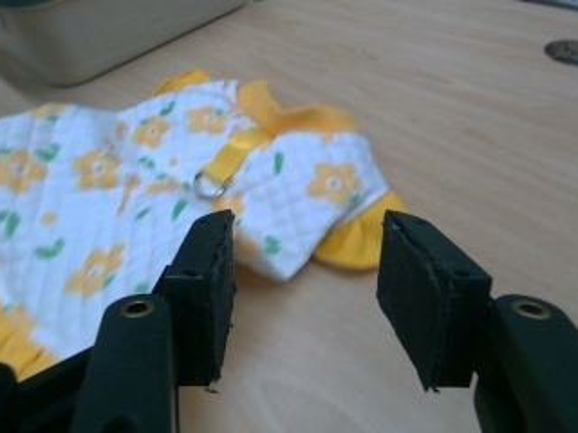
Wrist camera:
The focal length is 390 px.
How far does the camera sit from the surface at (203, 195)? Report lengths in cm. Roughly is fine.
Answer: 23 centimeters.
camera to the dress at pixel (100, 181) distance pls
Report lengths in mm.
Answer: 208 millimeters or so.
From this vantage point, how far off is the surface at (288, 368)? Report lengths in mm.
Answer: Roughly 177 millimeters.
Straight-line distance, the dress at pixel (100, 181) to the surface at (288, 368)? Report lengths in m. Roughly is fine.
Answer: About 0.14 meters, straight-line.
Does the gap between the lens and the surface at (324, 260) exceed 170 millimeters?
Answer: Yes.
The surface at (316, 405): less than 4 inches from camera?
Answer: No.
